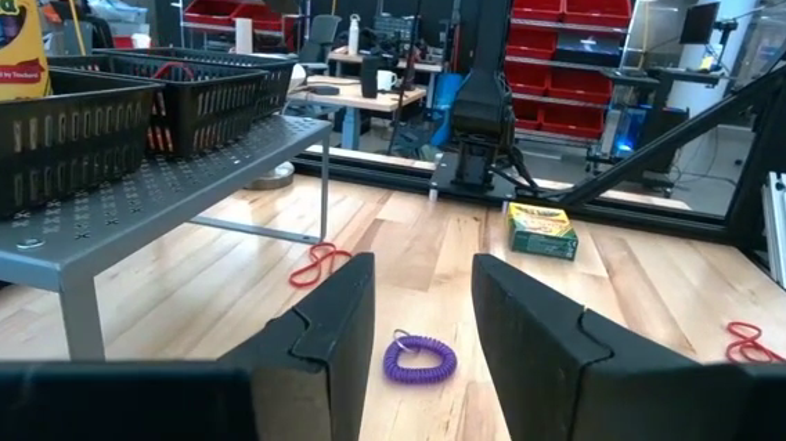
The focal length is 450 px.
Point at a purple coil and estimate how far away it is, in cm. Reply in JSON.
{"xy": [407, 375], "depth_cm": 31.5}
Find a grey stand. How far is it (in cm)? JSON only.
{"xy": [44, 250], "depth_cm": 17.6}
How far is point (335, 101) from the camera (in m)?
1.911
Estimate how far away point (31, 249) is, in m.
0.176
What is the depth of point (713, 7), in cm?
317.1
